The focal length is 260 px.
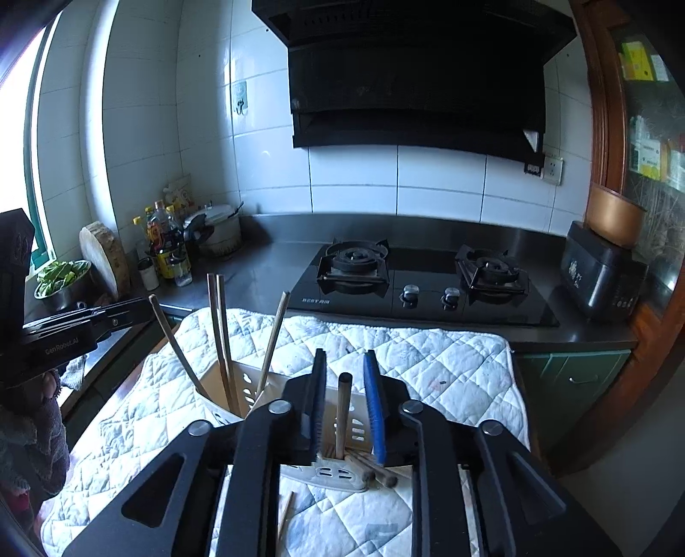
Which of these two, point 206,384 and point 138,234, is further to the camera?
point 138,234

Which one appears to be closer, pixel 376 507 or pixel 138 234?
pixel 376 507

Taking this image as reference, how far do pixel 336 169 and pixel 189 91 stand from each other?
0.83 meters

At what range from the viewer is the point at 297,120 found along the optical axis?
0.77m

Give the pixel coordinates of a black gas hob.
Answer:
[423,287]

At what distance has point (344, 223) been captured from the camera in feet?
3.25

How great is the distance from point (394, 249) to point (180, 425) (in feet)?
2.82

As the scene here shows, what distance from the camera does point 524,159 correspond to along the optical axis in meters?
0.66

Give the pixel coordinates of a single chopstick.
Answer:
(342, 413)

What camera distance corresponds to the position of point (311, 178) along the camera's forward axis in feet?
3.10

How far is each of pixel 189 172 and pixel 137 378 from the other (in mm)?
994

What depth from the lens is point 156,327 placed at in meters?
0.70

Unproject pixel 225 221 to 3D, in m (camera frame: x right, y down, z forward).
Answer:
(-0.443, -0.269, 0.915)

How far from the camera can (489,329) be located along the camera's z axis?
21.58 inches

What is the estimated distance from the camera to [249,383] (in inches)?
11.27

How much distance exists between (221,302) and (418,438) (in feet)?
0.81

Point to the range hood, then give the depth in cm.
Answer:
[415, 72], 58.8 cm

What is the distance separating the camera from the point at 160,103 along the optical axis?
0.74 metres

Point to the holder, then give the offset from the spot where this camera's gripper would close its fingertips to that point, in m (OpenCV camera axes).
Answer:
[342, 469], offset (0.000, 0.144, 0.096)

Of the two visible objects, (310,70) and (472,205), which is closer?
(310,70)

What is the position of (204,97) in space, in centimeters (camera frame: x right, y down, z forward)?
(-60.1, -85.6, 80.6)
